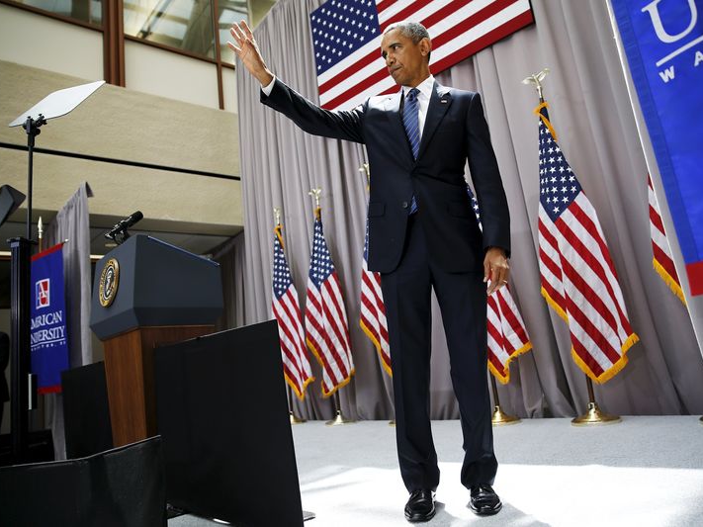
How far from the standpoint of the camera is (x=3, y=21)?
191 inches

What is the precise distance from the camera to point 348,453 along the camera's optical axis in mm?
2438

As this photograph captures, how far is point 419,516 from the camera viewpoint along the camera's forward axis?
1.22 meters

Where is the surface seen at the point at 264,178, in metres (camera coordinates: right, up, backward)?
(-0.89, 0.87, -5.12)

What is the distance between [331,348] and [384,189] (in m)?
2.63

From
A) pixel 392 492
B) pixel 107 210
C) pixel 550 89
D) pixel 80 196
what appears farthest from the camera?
pixel 107 210

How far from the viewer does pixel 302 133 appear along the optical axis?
4.70 m

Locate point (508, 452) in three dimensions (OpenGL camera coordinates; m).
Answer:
(0.63, -0.76, -2.02)

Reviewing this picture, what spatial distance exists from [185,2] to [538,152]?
518 centimetres

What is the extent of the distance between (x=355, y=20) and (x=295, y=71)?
92 cm

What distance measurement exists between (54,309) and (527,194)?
11.7 ft

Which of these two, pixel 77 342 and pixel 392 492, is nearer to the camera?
pixel 392 492

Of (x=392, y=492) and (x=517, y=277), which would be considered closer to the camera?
(x=392, y=492)

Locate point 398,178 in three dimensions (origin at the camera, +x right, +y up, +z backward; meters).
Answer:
(0.13, 0.24, -1.39)

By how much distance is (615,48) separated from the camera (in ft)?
7.48

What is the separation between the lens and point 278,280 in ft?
14.4

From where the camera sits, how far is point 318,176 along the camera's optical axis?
14.7 ft

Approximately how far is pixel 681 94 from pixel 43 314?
442 cm

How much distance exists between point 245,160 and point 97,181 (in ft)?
4.85

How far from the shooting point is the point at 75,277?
414 cm

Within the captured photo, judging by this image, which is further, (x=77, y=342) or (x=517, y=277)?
(x=77, y=342)

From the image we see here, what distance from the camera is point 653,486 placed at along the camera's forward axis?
1294 millimetres

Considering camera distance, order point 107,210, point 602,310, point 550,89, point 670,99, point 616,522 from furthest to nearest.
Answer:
point 107,210
point 550,89
point 602,310
point 616,522
point 670,99
